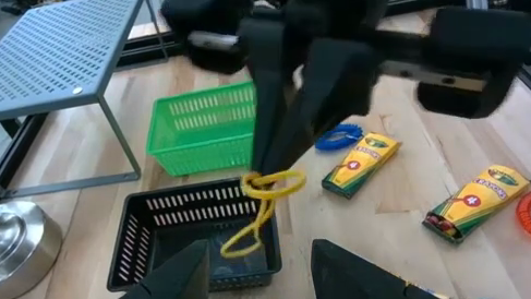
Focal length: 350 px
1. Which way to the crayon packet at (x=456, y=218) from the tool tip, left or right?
The answer is right.
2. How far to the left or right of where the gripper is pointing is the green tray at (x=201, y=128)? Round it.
Close to 0.05 m left.
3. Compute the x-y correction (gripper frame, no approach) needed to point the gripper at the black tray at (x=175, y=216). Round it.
In the gripper's own frame, pointing the fingers straight at the black tray at (x=175, y=216) calls for a shift of 0.07 m left and 0.11 m down.
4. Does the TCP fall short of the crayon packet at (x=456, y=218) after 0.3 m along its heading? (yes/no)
no
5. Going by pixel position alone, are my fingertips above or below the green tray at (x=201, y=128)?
The fingertips appear below the green tray at (x=201, y=128) in the picture.
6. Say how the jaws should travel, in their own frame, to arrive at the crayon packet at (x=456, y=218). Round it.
You'd move 0.20 m right, 0.08 m down and 0.20 m forward.
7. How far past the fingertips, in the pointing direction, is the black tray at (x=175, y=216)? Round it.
0.26 m more.
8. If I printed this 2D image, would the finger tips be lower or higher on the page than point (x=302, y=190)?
The finger tips are lower in the 2D image.
